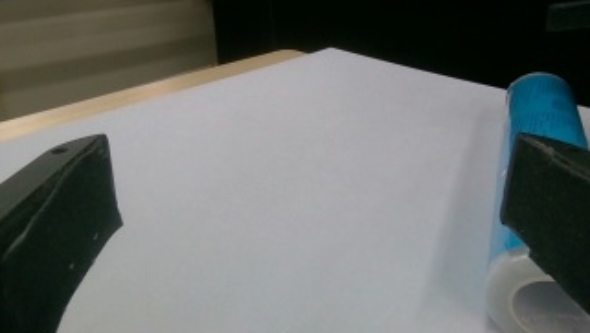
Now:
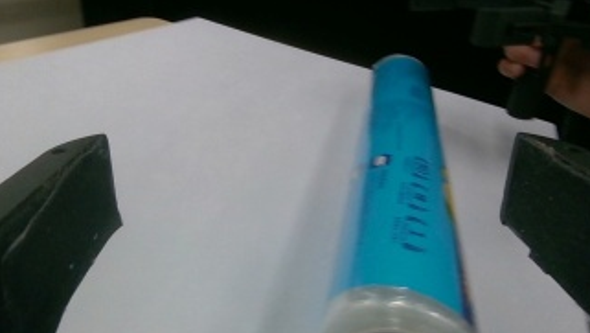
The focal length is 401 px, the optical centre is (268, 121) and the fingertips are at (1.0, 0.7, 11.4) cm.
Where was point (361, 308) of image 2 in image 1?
[517, 261]
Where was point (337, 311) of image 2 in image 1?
[498, 267]
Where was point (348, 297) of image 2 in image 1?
[507, 254]
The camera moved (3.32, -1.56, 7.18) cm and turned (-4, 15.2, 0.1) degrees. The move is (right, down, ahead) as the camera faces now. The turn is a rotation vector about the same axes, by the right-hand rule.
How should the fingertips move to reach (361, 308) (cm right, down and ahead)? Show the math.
Match in image 1: (517, 261)
Lens distortion: small
With the camera's turn undone = (517, 261) rotated by (4, -15.2, -0.1) degrees = (385, 216)
Parallax in y = 216 - 308 = -92 px
Pixels from centre = 216 - 121 = 95 px
Depth = (focal length * move down - pixels from centre * move ahead) / parallax = (401 * (-1.56) - 95 * 7.18) / (-92) = (-625.56 - 682.1) / (-92) = -1307.66 / (-92) = 14.2 cm
Right of the camera = (x - centre x) * depth / focal length = (361 - 268) * 14.2 / 401 = 3.3 cm
Down from the camera = (y - centre y) * depth / focal length = (308 - 121) * 14.2 / 401 = 6.6 cm
Offset = (right, down, depth) - fingertips = (3.3, 6.6, 14.2) - (1.0, 0.7, 11.4) = (2.3, 5.9, 2.8) cm
Would closing now pinch that exact spot? no
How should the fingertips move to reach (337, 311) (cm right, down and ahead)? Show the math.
Match in image 1: (498, 267)
Lens distortion: small
With the camera's turn undone = (498, 267) rotated by (4, -15.2, -0.1) degrees = (370, 223)
Parallax in y = 223 - 311 = -88 px
Pixels from centre = 223 - 121 = 102 px
Depth = (focal length * move down - pixels from centre * move ahead) / parallax = (401 * (-1.56) - 102 * 7.18) / (-88) = (-625.56 - 732.36) / (-88) = -1357.92 / (-88) = 15.4 cm
Right of the camera = (x - centre x) * depth / focal length = (337 - 268) * 15.4 / 401 = 2.6 cm
Down from the camera = (y - centre y) * depth / focal length = (311 - 121) * 15.4 / 401 = 7.3 cm
Offset = (right, down, depth) - fingertips = (2.6, 7.3, 15.4) - (1.0, 0.7, 11.4) = (1.6, 6.6, 4.0) cm
Would closing now pinch that exact spot? no
